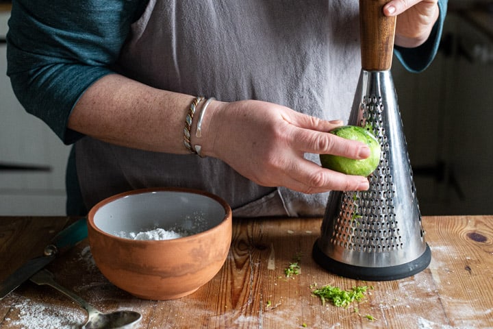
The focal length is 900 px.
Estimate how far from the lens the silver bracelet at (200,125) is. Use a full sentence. The distance from the camera to the silver bracelet at (200,125) is 0.897 m.
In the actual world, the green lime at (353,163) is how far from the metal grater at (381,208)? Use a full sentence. The direct distance between the green lime at (353,163) and the metal grater at (381,208) works out to 0.074 m.
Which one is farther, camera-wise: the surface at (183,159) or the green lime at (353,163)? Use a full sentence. Comparing how far the surface at (183,159) and the green lime at (353,163) are from the camera, the farther is the surface at (183,159).
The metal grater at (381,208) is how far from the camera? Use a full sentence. The camera is separated from the metal grater at (381,208) by 0.897 m.
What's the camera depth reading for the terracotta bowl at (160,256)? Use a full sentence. The terracotta bowl at (160,256) sits 0.831 m from the camera.
